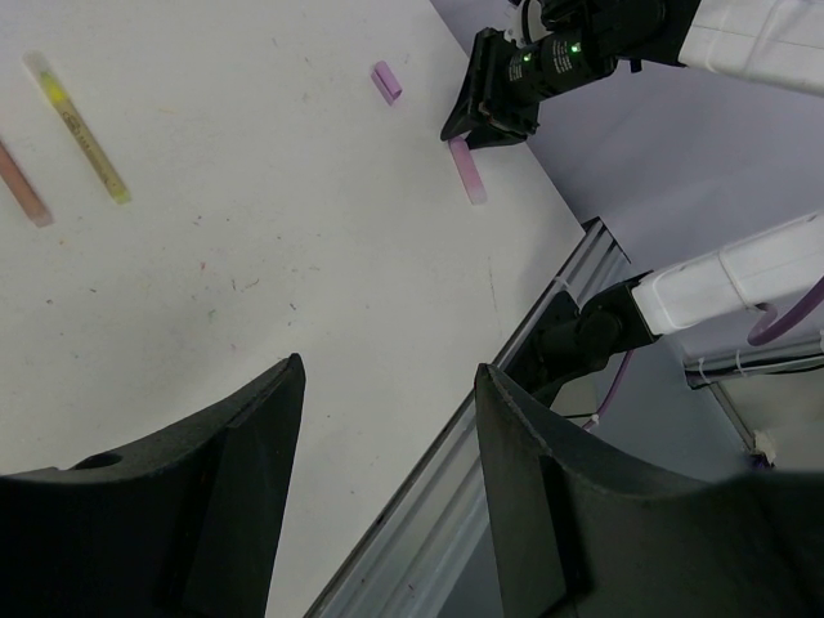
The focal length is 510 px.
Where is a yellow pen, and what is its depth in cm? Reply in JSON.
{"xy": [58, 97], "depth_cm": 36.5}
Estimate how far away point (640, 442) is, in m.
0.683
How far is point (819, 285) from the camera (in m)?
0.395
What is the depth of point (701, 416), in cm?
80.3
